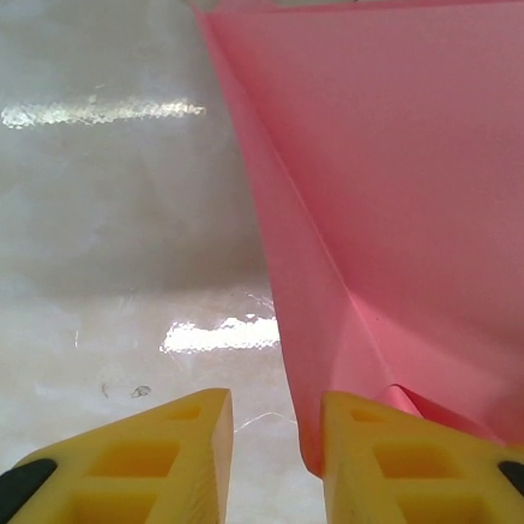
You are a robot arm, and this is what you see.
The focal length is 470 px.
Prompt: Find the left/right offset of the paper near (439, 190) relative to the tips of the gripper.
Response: right by 39 millimetres

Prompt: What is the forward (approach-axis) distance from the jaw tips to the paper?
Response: 40 millimetres

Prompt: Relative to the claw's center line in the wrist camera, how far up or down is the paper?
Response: up by 32 millimetres

